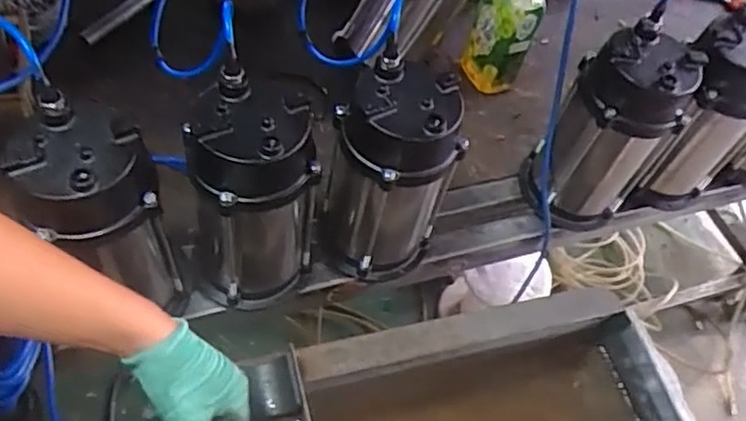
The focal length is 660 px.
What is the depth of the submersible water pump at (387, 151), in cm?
75.0
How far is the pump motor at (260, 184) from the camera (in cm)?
71.3
